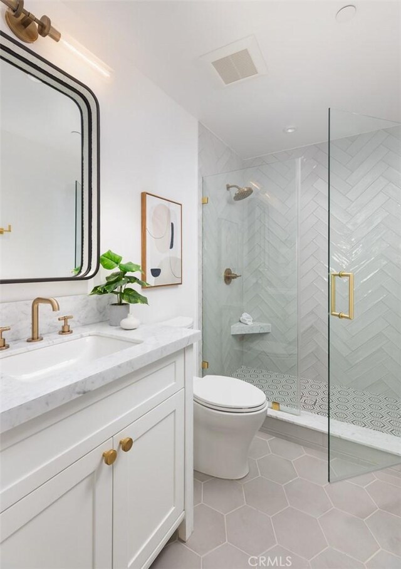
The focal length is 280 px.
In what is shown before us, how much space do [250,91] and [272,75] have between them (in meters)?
0.20

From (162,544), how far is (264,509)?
1.92ft

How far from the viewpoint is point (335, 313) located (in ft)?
5.06

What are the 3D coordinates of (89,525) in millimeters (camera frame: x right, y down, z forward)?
(-308, 671, 780)

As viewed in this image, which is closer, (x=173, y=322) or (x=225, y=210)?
(x=173, y=322)

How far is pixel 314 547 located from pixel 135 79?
258cm

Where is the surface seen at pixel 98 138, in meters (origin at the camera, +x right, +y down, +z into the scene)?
(-0.52, -0.74, 1.41)

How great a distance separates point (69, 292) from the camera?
1.32 m

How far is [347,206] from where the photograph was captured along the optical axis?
1587 millimetres

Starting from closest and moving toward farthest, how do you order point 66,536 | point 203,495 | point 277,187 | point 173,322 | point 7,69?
point 66,536 → point 7,69 → point 203,495 → point 173,322 → point 277,187

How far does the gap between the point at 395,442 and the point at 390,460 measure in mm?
105

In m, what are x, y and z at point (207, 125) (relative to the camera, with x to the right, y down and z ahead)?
(0.06, -1.36, 2.38)

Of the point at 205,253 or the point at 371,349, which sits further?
the point at 205,253

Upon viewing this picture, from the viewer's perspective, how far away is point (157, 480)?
3.41 ft

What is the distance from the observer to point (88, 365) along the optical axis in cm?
80

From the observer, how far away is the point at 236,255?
99.3 inches

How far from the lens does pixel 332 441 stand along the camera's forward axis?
1.45 m

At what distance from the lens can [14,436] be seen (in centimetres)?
59

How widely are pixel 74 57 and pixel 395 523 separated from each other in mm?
2691

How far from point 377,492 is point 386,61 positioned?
8.06 ft

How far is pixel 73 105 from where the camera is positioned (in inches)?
53.0

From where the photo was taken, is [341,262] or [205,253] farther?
[205,253]

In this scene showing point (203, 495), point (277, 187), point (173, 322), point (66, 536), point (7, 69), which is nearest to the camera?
point (66, 536)
